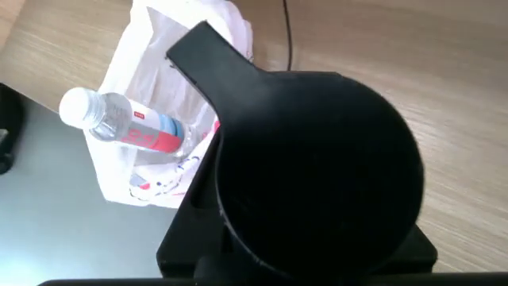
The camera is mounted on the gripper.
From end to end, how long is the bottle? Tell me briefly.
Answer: Roughly 18.0 cm.
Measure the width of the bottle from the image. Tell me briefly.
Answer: Looks like 5.1 cm.
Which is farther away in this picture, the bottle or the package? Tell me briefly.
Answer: The package is farther.
